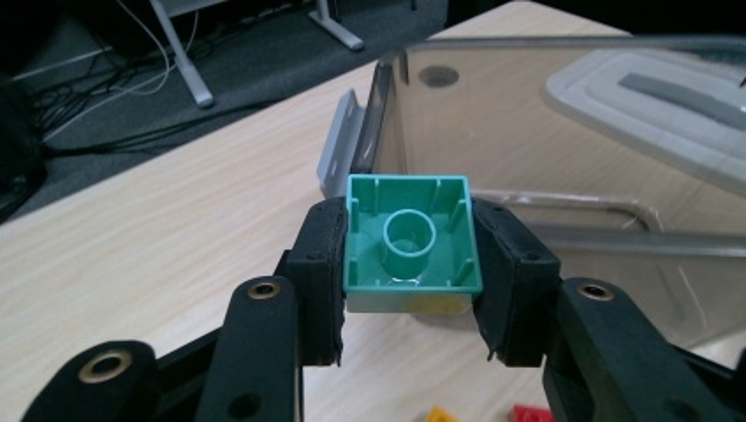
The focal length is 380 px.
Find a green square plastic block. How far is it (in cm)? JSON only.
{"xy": [412, 271], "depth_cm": 9.9}
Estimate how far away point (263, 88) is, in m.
1.658
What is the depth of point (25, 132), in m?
1.301
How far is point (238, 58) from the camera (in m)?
1.859
